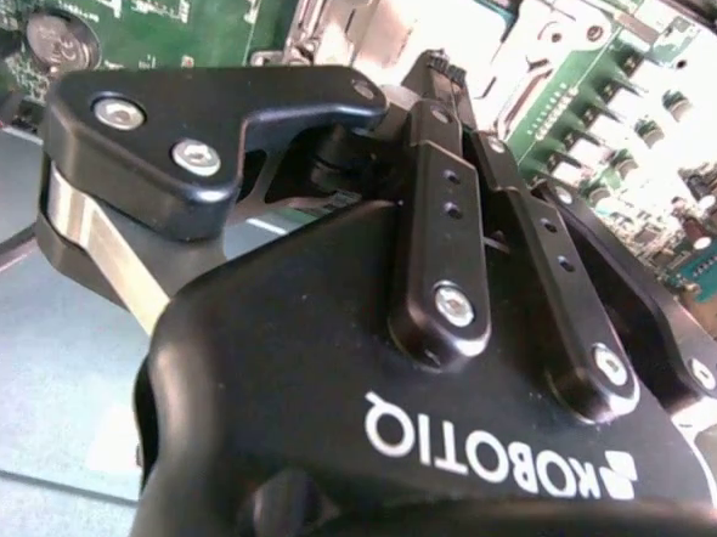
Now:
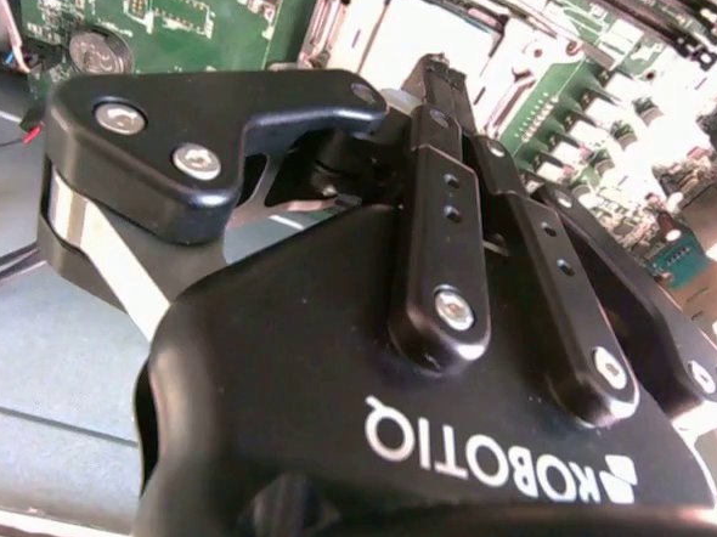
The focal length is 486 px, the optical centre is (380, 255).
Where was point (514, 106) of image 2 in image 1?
[528, 99]
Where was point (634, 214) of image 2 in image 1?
[658, 220]
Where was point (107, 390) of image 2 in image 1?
[58, 427]
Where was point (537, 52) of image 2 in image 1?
[555, 37]
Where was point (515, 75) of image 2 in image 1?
[530, 64]
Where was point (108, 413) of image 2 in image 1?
[58, 455]
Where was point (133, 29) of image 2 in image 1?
[98, 13]
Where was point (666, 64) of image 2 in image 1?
[701, 50]
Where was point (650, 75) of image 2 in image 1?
[682, 63]
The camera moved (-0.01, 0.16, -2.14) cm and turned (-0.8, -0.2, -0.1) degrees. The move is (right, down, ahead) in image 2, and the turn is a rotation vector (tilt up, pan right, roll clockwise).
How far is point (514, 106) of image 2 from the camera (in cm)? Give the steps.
Match in image 1: (528, 99)
Lens distortion: small
Without the rotation = (528, 99) rotated by (0.8, 0.2, 0.1) degrees = (531, 92)
Disparity in x = 531 - 514 = 17 px
Pixels from centre = 531 - 380 = 151 px
Depth = (focal length × move right - pixels from centre × move ahead) / disparity = (486 × (-0.01) - 151 × (-2.14)) / 17 = (-4.86 - (-323.14)) / 17 = 318.28 / 17 = 18.7 cm
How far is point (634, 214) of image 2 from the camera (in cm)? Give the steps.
Match in image 1: (658, 220)
Lens distortion: small
Without the rotation = (658, 220) rotated by (0.8, 0.2, 0.1) degrees = (661, 214)
Disparity in x = 661 - 634 = 27 px
Pixels from centre = 661 - 380 = 281 px
Depth = (focal length × move right - pixels from centre × move ahead) / disparity = (486 × (-0.01) - 281 × (-2.14)) / 27 = (-4.86 - (-601.34)) / 27 = 596.48 / 27 = 22.1 cm
